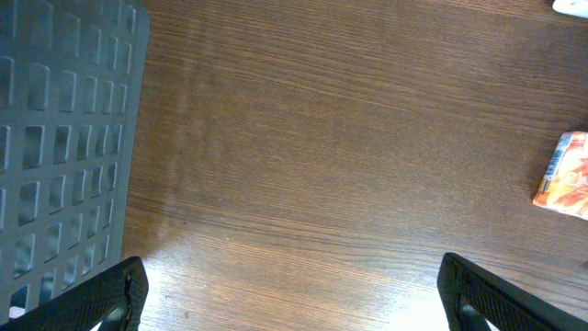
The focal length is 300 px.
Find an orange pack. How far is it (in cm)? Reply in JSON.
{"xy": [565, 176], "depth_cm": 27.5}
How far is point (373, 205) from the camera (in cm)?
31.8
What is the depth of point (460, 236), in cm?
31.5
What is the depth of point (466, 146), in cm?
30.5
